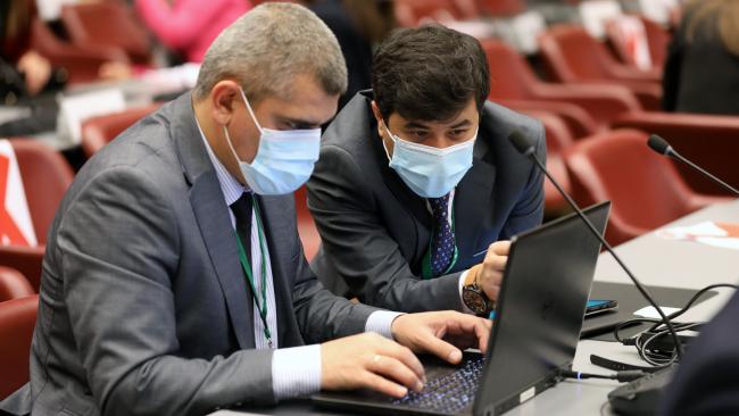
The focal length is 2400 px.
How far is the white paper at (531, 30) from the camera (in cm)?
1592.2
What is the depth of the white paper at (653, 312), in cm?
488.3
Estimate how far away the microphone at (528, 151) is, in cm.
401.6
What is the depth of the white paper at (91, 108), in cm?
875.0
